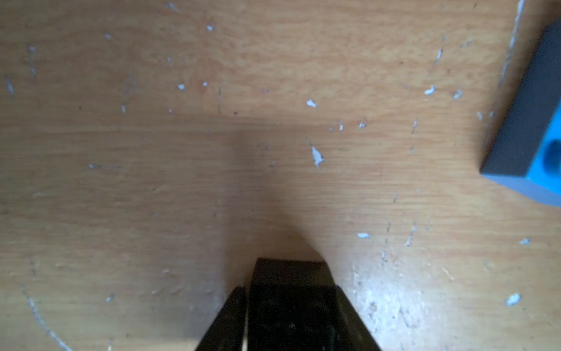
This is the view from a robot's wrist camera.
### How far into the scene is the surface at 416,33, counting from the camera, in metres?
0.089 metres from the camera.

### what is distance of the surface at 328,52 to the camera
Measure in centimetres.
8.9 centimetres.

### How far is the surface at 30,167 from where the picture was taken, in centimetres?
It's 9.3 centimetres away.

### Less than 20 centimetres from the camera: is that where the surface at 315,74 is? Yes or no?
yes

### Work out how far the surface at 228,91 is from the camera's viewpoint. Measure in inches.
Its depth is about 3.6 inches.

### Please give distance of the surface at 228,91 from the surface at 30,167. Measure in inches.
Straight line: 3.5 inches.

